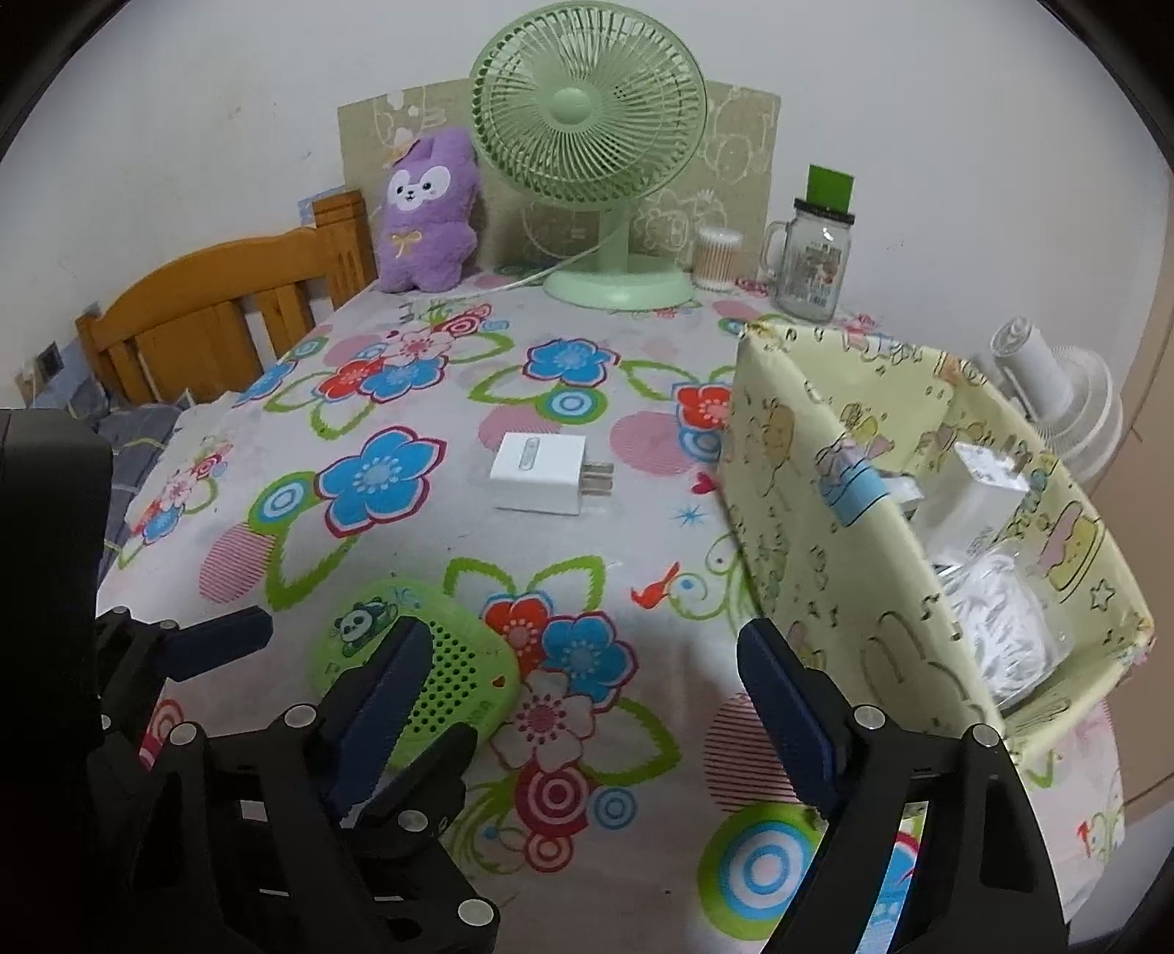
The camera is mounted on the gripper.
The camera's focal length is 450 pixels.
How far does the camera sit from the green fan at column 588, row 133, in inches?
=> Roughly 11 in.
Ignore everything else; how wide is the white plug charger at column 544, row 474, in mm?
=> Somewhere near 41 mm.
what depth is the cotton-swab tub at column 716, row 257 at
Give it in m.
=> It's 0.46 m away.
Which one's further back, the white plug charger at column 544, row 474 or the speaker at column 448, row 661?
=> The white plug charger is farther.
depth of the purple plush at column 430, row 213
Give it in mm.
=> The purple plush at column 430, row 213 sits about 425 mm away.
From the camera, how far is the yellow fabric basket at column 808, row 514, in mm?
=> It's roughly 139 mm from the lens.
